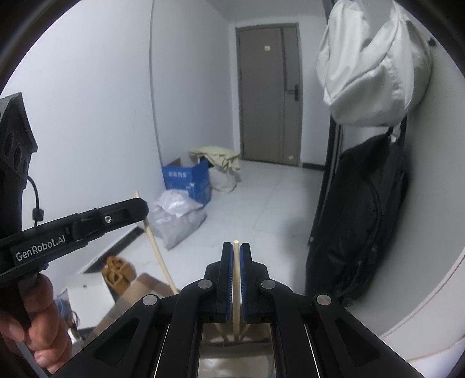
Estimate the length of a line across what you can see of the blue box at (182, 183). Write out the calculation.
True size ≈ 36.1 cm
Endpoints: (165, 185), (209, 181)
Apparent size = √((209 − 165)² + (185 − 181)²) = 44 px
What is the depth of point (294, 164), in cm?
231.3
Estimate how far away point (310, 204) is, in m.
1.45
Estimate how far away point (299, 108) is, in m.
1.92
